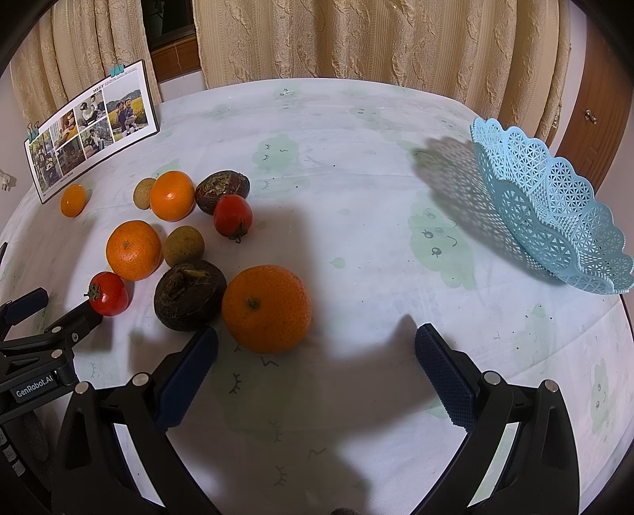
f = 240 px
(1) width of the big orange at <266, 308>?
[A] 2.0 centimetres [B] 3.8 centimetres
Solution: [B] 3.8 centimetres
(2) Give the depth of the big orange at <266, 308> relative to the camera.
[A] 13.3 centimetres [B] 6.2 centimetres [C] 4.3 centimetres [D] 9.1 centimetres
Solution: [D] 9.1 centimetres
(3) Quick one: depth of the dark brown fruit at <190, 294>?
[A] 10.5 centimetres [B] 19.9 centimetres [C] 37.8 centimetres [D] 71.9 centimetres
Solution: [A] 10.5 centimetres
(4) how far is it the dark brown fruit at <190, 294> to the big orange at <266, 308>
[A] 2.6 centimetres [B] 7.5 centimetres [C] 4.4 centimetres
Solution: [C] 4.4 centimetres
